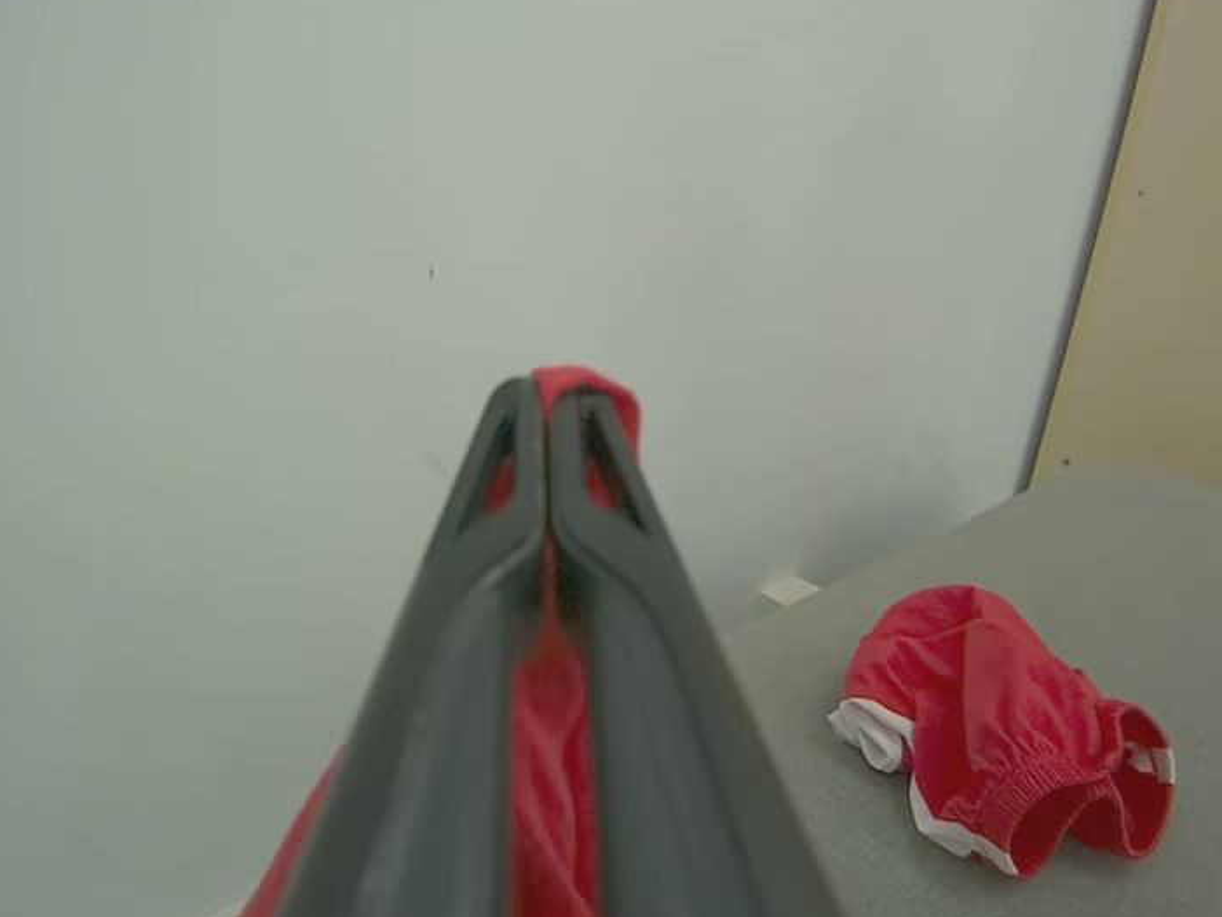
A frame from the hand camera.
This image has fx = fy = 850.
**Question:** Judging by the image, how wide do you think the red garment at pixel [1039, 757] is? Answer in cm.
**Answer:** About 12 cm across.

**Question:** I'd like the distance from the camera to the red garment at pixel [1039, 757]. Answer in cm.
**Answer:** Approximately 44 cm.

